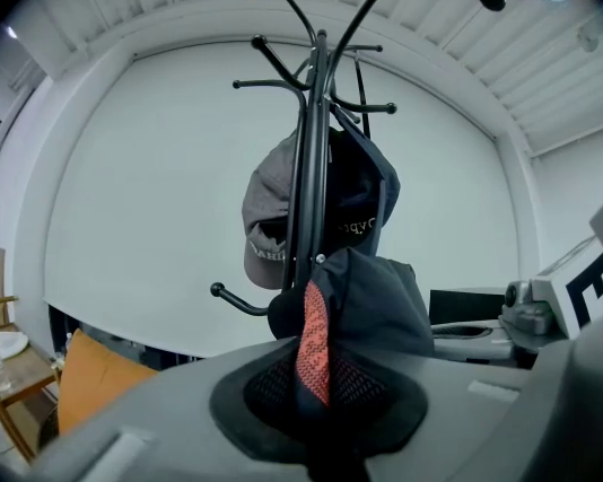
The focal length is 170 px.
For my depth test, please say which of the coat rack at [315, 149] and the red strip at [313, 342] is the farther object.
coat rack
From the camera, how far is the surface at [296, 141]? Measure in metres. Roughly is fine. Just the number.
0.23
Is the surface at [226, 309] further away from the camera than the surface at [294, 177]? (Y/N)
Y.
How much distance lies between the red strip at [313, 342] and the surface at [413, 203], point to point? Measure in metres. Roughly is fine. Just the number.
0.83
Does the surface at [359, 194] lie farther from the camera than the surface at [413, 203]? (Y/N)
N.
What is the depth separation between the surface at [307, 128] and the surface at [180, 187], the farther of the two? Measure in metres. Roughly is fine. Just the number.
0.33
